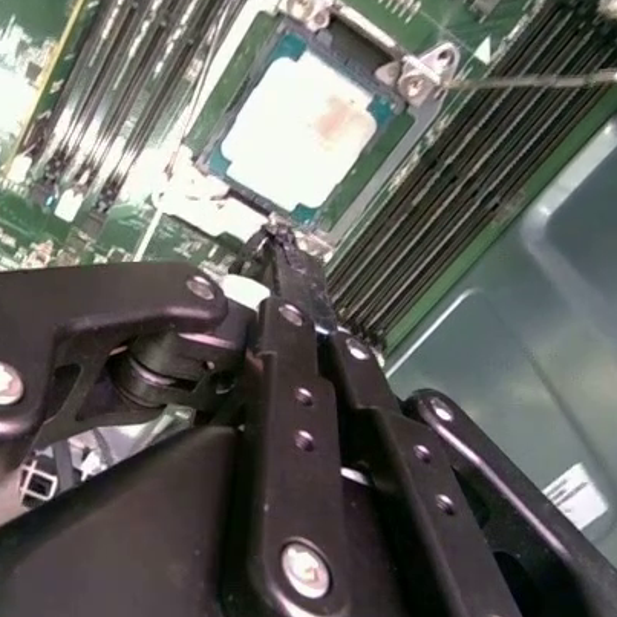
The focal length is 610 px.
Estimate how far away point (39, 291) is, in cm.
9.3
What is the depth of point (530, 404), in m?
0.189
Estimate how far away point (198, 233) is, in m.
0.240
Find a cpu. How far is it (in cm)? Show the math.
Position in the image: (310, 126)
Edge pixels: (257, 193), (340, 73)
Apparent size = √((340 − 257)² + (193 − 73)²) = 146 px
Physical size ≈ 4.9 cm
Depth = focal length × physical size ÷ apparent size = 610 × 4.9 ÷ 146 = 20.5 cm
